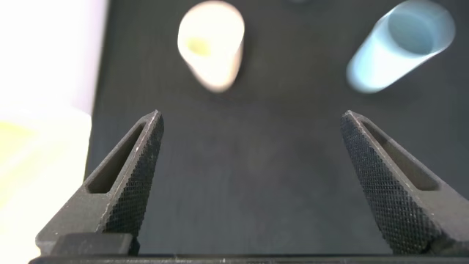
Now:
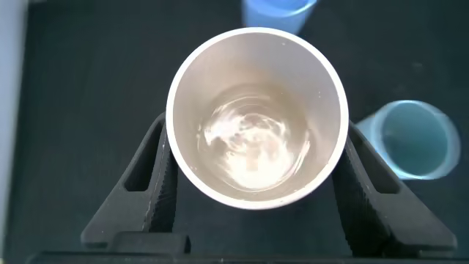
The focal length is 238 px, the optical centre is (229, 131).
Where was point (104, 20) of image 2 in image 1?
out of view
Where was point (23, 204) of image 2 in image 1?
[106, 85]
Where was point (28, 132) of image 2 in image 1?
[112, 36]
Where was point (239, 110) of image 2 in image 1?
out of view
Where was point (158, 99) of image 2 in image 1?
hidden
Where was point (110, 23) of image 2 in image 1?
out of view
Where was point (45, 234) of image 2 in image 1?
[119, 106]
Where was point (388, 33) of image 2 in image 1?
out of view
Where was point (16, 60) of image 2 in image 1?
out of view
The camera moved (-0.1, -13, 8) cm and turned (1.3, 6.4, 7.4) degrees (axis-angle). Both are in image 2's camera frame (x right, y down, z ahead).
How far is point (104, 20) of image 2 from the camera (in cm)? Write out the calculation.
Same point in image 1: out of view, so can't triangulate
Depth by eye ≈ 36.5 cm
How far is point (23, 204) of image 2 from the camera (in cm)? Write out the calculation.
Same point in image 1: (106, 85)
Lens distortion: small
With the camera's turn undone = (106, 85) rotated by (-1.3, -6.4, -7.4) degrees = (66, 107)
Disparity in y = 107 − 204 = -97 px
Pixels from centre = 107 − 131 = -24 px
Depth = (focal length × move down − pixels from centre × move ahead) / disparity = (238 × (-13) − (-24) × 8) / (-97) = (-3094 − (-192)) / (-97) = -2902 / (-97) = 29.9 cm
